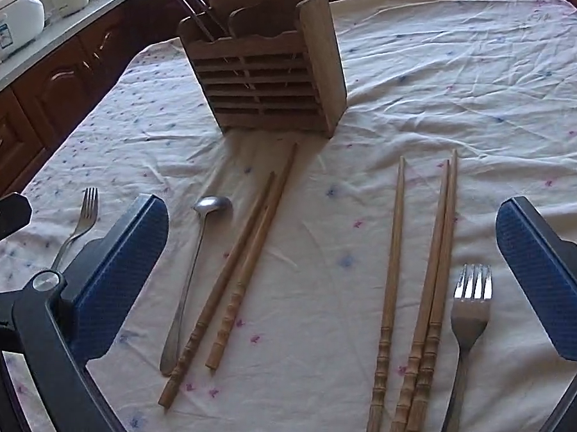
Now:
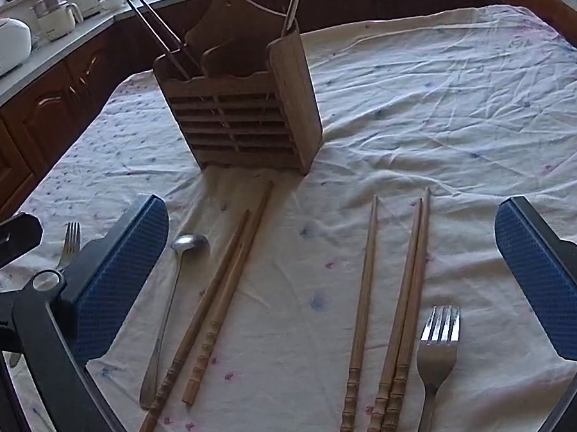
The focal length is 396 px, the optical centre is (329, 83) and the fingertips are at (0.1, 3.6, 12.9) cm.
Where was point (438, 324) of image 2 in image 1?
[470, 282]
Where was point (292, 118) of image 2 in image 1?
[319, 79]
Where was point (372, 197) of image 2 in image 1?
[399, 159]
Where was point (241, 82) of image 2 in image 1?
[268, 43]
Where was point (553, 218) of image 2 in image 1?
out of view
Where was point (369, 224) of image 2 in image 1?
[396, 184]
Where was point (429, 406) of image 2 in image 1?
[463, 366]
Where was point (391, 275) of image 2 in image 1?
[420, 234]
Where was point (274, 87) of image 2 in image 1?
[302, 46]
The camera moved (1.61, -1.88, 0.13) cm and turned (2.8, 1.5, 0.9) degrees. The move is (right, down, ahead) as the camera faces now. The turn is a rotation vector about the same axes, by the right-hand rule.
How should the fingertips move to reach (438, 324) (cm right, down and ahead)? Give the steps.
Match in image 1: (470, 282)
Lens distortion: too large to triangulate
Estimated depth ≈ 21.2 cm
Right of the camera ≈ 7.0 cm
Down from the camera ≈ 15.4 cm
Offset = (right, down, depth) - fingertips = (7.0, 15.4, 21.2) - (0.1, 3.6, 12.9) = (6.9, 11.8, 8.3) cm
Would closing now pinch that exact spot? no
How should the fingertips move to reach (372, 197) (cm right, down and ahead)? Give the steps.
Match in image 1: (399, 159)
Lens distortion: too large to triangulate
Estimated depth ≈ 34.2 cm
Right of the camera ≈ 3.9 cm
Down from the camera ≈ 10.2 cm
Offset = (right, down, depth) - fingertips = (3.9, 10.2, 34.2) - (0.1, 3.6, 12.9) = (3.8, 6.6, 21.3) cm
Would closing now pinch that exact spot? no
